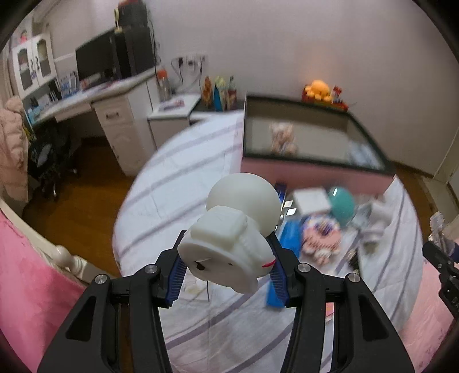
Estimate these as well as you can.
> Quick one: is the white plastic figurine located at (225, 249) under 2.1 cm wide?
No
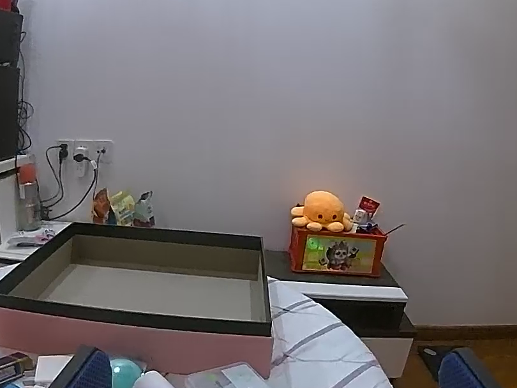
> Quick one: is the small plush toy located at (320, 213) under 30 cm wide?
Yes
